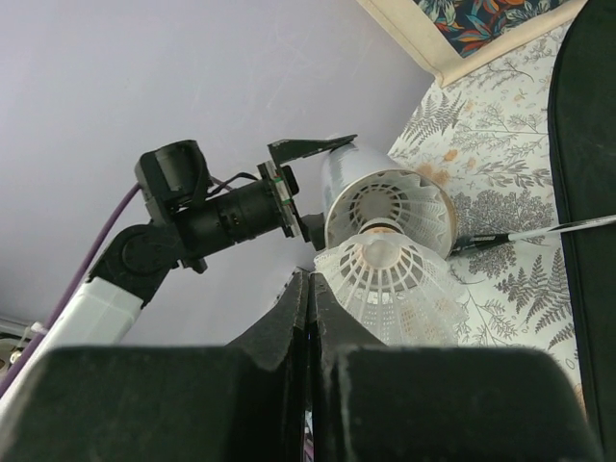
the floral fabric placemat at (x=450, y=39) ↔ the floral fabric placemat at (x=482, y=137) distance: 16.7 cm.
